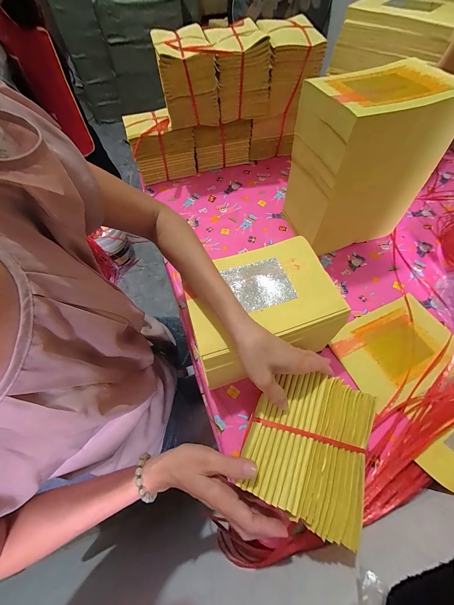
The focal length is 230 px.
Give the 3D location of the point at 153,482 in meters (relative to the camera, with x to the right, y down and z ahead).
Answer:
(-0.089, 0.217, 0.280)

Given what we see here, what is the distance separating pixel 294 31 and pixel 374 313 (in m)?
0.655

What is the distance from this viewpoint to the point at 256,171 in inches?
28.03

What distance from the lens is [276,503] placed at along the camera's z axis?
254mm

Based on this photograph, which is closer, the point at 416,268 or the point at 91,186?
the point at 91,186

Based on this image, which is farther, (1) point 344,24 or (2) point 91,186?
(1) point 344,24

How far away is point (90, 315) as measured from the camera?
0.233 meters

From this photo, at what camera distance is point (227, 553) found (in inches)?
15.88

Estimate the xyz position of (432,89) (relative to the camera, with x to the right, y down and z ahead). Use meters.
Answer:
(0.324, -0.336, 0.366)

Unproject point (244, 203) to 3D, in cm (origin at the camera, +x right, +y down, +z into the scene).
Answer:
(5.0, -27.8, 65.4)

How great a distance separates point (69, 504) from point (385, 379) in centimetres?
51.3

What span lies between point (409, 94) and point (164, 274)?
1.272m

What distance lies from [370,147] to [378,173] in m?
0.065

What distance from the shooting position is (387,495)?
13.31 inches

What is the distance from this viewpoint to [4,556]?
26.2cm

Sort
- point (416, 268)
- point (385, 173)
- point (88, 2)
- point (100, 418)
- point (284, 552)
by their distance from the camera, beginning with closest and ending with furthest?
point (100, 418) → point (284, 552) → point (385, 173) → point (416, 268) → point (88, 2)

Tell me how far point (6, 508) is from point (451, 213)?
37.68 inches

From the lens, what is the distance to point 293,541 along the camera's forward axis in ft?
1.078

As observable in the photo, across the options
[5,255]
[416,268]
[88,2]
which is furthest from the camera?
[88,2]

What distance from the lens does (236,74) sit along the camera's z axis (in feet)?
1.702

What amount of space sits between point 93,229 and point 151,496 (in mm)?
341

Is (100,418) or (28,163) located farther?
(100,418)

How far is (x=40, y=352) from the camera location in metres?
0.185
